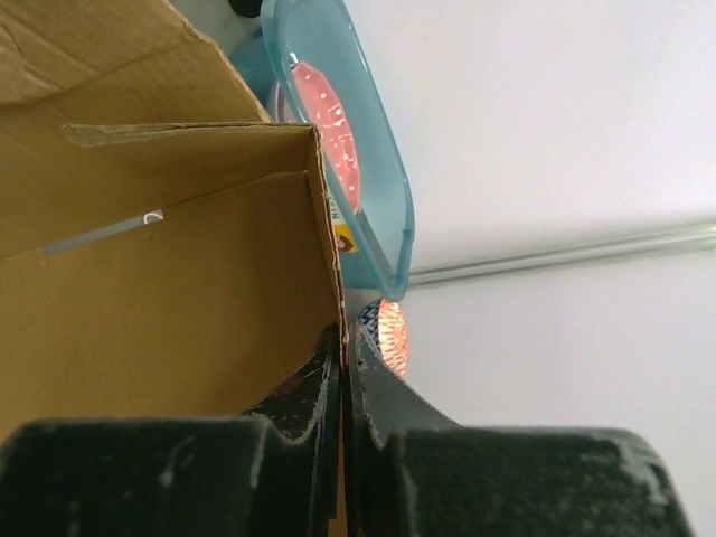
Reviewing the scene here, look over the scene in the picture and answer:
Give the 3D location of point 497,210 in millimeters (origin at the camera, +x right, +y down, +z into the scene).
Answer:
(231, -102, 726)

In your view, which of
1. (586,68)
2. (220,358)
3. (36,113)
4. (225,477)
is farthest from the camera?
(586,68)

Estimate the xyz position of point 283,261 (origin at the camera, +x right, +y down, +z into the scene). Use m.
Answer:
(-0.029, -0.004, 0.170)

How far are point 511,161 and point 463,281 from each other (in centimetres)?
24.7

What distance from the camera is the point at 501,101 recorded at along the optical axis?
0.592 meters

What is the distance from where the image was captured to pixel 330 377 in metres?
0.097

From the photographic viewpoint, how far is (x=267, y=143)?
144 millimetres

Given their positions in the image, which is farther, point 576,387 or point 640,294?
point 640,294

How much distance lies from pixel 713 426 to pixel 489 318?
318mm

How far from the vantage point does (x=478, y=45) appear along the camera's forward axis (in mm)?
545

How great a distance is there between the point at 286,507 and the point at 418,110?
64.0 cm

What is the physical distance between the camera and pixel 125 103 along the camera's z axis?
0.126 metres

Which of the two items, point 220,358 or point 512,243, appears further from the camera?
point 512,243

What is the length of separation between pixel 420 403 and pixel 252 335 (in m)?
0.103

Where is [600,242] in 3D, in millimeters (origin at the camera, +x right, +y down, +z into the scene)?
(409, -51, 735)

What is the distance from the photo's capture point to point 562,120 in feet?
1.960

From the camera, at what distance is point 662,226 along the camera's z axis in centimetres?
69.7

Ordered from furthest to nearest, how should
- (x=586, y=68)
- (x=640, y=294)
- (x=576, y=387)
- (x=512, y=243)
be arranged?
(x=512, y=243)
(x=640, y=294)
(x=576, y=387)
(x=586, y=68)

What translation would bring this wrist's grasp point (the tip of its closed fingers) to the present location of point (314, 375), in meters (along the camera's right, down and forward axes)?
(-0.006, 0.003, -0.051)

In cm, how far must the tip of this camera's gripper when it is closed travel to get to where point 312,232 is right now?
4.2

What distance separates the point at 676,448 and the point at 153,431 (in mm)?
690

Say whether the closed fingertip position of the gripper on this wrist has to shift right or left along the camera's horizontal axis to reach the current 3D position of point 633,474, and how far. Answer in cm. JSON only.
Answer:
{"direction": "right", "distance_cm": 2.4}

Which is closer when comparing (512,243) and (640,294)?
(640,294)

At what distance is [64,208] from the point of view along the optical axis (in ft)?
0.533

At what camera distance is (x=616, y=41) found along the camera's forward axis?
517mm

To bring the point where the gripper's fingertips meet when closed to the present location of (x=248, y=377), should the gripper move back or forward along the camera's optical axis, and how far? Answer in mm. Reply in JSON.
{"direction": "forward", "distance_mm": 22}

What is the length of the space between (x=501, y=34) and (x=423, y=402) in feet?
1.871
